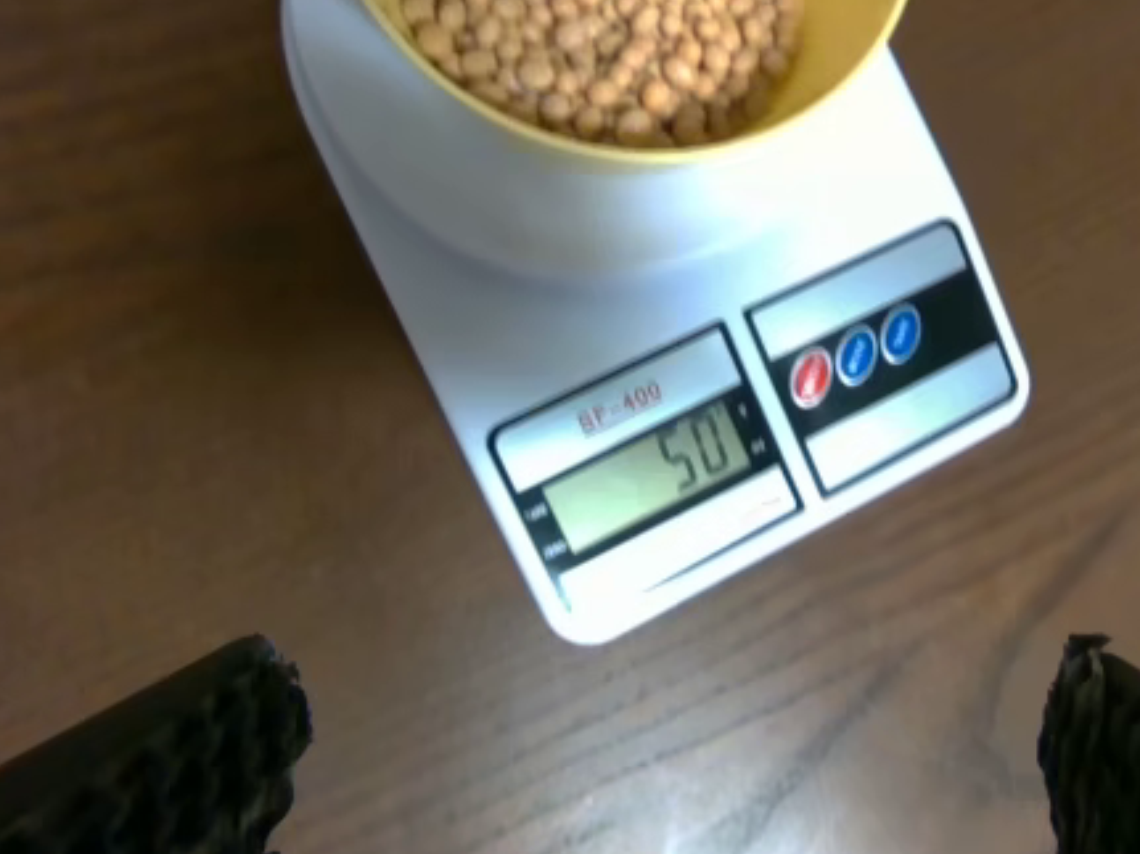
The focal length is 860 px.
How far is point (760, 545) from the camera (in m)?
0.230
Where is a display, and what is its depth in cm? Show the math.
Location: (686, 458)
Endpoints: (556, 521), (736, 431)
Apparent size = √((736 - 556)² + (521 - 431)²) = 201 px
True size ≈ 5.2 cm
Distance = focal length × true size / apparent size = 860 × 5.2 / 201 = 22.2 cm
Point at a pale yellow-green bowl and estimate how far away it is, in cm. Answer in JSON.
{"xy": [863, 1], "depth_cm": 18.9}
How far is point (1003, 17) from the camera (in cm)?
27.6
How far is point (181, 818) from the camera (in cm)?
8.2
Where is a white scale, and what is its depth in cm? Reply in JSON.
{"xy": [710, 384], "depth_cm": 22.6}
